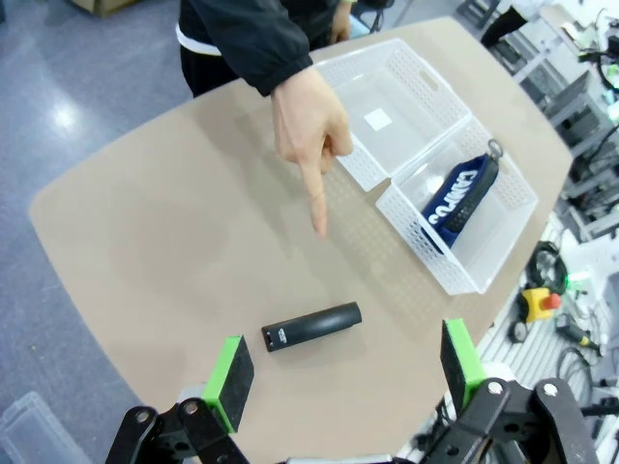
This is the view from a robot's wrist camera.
- the small white label near [377, 120] depth from viewpoint: 608 mm
- the surface at [209, 146] camera range: 485 mm
- the surface at [132, 181] depth estimate: 432 mm
- closer: the surface at [406, 419] or the surface at [159, 372]: the surface at [159, 372]
